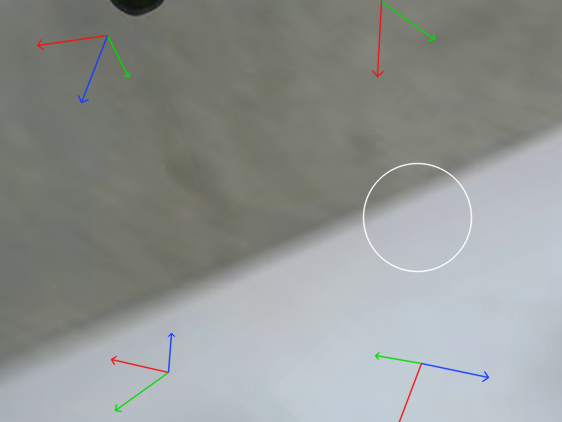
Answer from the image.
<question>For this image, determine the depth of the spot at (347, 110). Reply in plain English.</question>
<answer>About 66.4 cm from the camera.</answer>
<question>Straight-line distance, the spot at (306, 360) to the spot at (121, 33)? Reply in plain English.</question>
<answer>My estimate is 31.6 cm.</answer>
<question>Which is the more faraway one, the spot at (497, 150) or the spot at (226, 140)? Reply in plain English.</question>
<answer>The spot at (497, 150), by depth.</answer>
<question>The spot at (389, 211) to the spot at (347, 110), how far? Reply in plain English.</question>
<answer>Just about 11.5 cm.</answer>
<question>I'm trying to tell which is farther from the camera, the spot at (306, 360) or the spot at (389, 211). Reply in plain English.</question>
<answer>The spot at (389, 211) is further.</answer>
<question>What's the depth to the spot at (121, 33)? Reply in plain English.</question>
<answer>About 56.6 cm.</answer>
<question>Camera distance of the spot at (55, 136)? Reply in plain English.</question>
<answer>Roughly 56.3 cm.</answer>
